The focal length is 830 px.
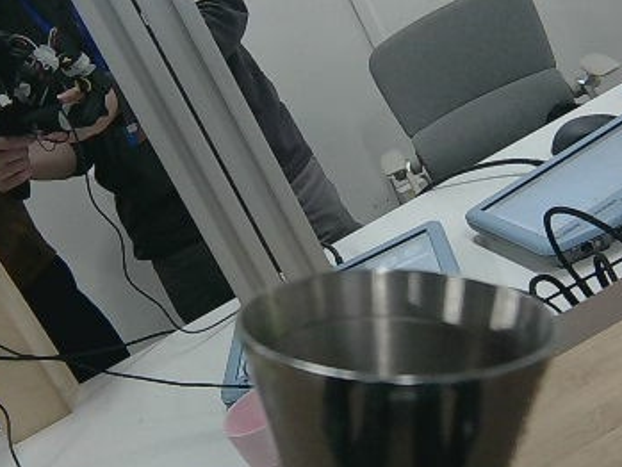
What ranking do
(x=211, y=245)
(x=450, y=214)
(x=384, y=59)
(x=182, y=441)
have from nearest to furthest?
(x=211, y=245), (x=182, y=441), (x=450, y=214), (x=384, y=59)

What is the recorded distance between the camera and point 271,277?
526mm

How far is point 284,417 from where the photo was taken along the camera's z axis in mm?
124

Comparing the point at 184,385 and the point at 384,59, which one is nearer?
the point at 184,385

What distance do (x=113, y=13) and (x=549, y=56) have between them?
1.764 m

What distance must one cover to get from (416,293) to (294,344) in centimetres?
2.3

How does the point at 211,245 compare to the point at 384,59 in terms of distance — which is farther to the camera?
the point at 384,59

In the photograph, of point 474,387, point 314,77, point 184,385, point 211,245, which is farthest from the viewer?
point 314,77

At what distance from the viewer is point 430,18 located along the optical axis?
203.5cm

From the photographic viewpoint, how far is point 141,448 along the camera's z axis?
97.8 cm

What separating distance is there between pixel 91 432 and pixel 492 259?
556mm

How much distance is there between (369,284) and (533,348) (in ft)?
0.103

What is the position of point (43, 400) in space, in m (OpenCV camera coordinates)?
(-0.368, 0.229, 1.169)

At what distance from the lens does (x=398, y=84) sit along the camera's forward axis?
2.080m

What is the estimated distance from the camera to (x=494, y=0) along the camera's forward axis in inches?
79.37

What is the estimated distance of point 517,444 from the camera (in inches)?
4.83

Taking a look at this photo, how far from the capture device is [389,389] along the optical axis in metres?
0.113

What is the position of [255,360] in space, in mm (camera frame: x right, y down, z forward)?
(-8, 19, 129)

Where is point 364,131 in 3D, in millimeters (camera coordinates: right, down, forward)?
(164, -315, 2530)

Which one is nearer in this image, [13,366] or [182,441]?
[182,441]

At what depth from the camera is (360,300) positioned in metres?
0.146

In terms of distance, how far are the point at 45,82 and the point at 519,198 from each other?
2.123 feet

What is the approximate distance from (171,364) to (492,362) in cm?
106.5
